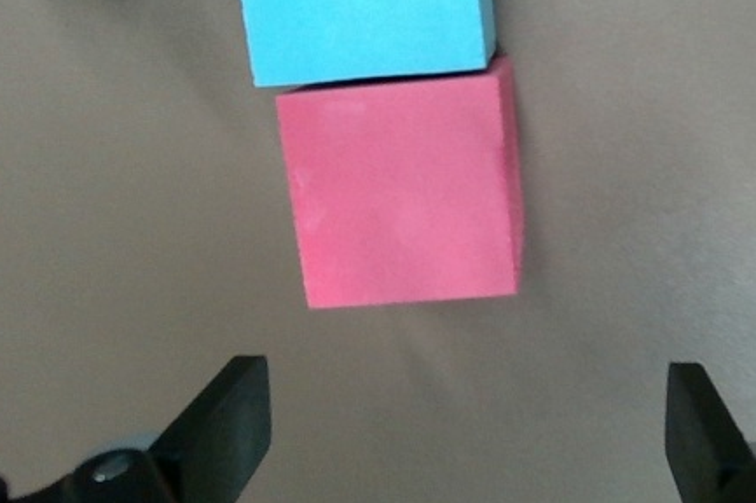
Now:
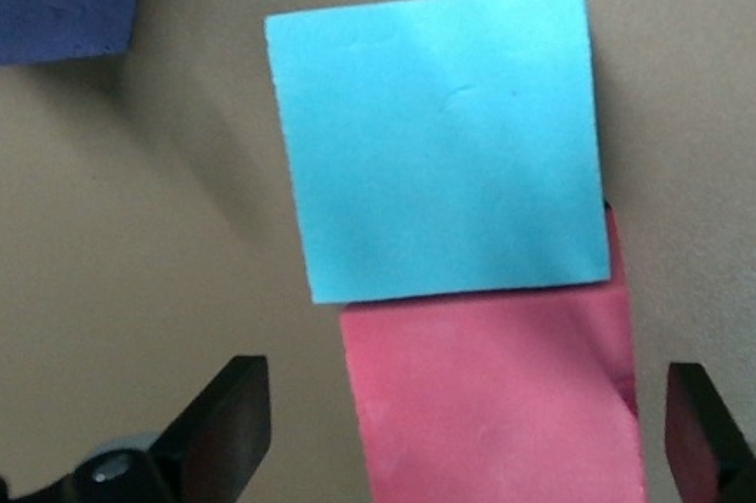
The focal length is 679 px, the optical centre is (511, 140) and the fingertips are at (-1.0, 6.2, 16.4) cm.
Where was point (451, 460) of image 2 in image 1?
[362, 217]
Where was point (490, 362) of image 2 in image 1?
[394, 136]
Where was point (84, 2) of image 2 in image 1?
out of view
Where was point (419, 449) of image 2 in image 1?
[338, 209]
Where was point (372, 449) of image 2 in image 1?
[301, 209]
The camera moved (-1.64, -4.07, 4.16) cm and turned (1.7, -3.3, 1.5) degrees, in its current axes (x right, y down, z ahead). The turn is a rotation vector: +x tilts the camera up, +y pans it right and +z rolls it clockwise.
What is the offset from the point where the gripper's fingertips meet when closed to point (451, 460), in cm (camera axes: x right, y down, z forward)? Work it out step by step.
Same point in image 1: (362, 217)
Lens distortion: small
Without the rotation = (362, 217) rotated by (-1.7, 3.3, -1.5) degrees = (404, 240)
Parallax in y = 240 − 460 = -220 px
Pixels from centre = 240 − 140 = 100 px
Depth = (focal length × move down − pixels from centre × move ahead) / parallax = (679 × (-4.07) − 100 × 4.16) / (-220) = (-2763.53 − 416) / (-220) = -3179.53 / (-220) = 14.5 cm
Right of the camera = (x − centre x) × depth / focal length = (451 − 511) × 14.5 / 679 = -1.3 cm
Down from the camera = (y − centre y) × depth / focal length = (460 − 140) × 14.5 / 679 = 6.8 cm
Offset = (right, down, depth) − fingertips = (-1.3, 6.8, 14.5) − (-1.0, 6.2, 16.4) = (-0.3, 0.6, -1.9) cm
Between the fingers? yes
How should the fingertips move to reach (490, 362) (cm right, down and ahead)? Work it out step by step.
Same point in image 1: (394, 136)
Lens distortion: small
Without the rotation = (394, 136) rotated by (-1.7, 3.3, -1.5) degrees = (434, 159)
Parallax in y = 159 − 362 = -203 px
Pixels from centre = 159 − 140 = 19 px
Depth = (focal length × move down − pixels from centre × move ahead) / parallax = (679 × (-4.07) − 19 × 4.16) / (-203) = (-2763.53 − 79.04) / (-203) = -2842.57 / (-203) = 14.0 cm
Right of the camera = (x − centre x) × depth / focal length = (490 − 511) × 14.0 / 679 = -0.4 cm
Down from the camera = (y − centre y) × depth / focal length = (362 − 140) × 14.0 / 679 = 4.6 cm
Offset = (right, down, depth) − fingertips = (-0.4, 4.6, 14.0) − (-1.0, 6.2, 16.4) = (0.6, -1.6, -2.4) cm
Between the fingers? no
